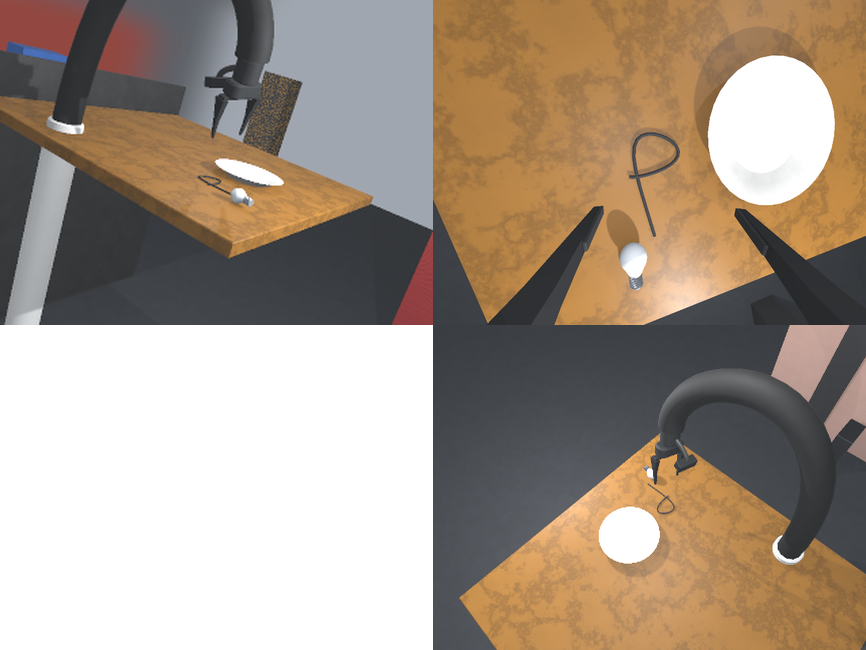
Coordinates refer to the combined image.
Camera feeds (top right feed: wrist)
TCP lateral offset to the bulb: 3.0 centimetres to the left
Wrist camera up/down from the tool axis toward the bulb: down
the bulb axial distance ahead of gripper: 5.9 centimetres
